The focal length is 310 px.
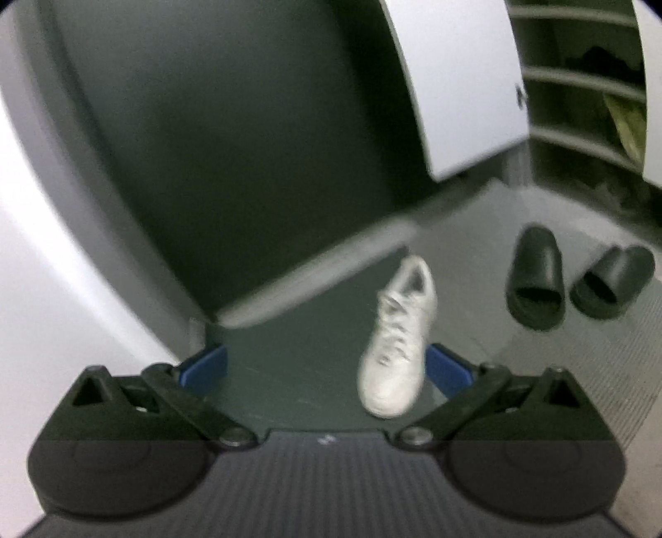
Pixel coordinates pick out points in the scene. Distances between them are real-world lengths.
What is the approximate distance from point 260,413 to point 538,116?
3.338ft

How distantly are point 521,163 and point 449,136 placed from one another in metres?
0.330

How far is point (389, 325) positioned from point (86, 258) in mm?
524

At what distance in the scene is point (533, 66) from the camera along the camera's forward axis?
0.542 metres

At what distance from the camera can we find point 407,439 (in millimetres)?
61

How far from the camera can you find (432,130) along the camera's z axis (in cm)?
56.2

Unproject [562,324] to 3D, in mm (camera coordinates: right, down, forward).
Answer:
(429, 93, 443)

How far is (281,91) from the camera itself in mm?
592

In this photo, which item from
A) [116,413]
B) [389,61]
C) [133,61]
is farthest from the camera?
[389,61]

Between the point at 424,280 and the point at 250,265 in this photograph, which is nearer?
the point at 424,280

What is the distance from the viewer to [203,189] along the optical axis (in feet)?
2.052

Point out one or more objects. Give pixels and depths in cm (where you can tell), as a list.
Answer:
- white cupboard door (459, 83): 52.6 cm
- pale wall (54, 232)
- black slides (536, 286): 47.1 cm

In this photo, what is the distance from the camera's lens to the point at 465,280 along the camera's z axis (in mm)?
608

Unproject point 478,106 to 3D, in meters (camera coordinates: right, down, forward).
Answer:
(0.341, -0.382, 0.570)

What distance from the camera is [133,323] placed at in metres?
0.488

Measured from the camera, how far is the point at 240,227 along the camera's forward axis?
27.70 inches

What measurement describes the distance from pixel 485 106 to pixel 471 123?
65mm

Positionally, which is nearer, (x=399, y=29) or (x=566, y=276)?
(x=399, y=29)
